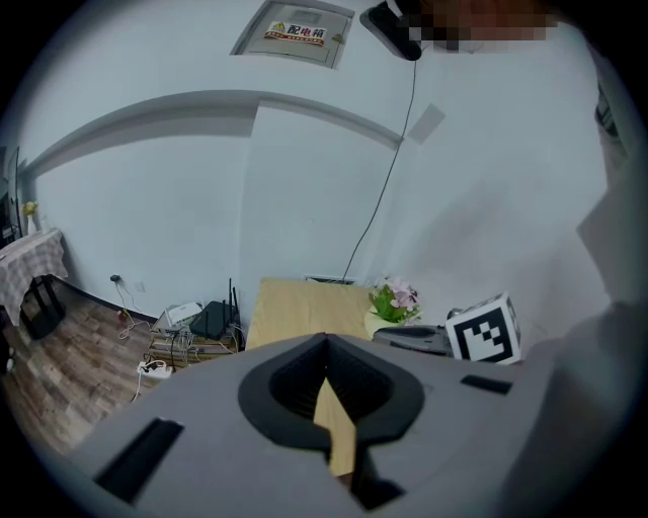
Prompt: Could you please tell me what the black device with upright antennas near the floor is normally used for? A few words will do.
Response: Providing a wireless internet connection

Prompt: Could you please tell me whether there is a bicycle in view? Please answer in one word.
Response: No

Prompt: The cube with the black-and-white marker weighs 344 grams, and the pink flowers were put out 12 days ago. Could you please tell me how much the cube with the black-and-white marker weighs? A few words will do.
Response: 344 grams

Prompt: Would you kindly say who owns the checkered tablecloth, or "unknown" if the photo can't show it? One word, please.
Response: Unknown

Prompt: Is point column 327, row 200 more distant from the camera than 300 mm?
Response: Yes

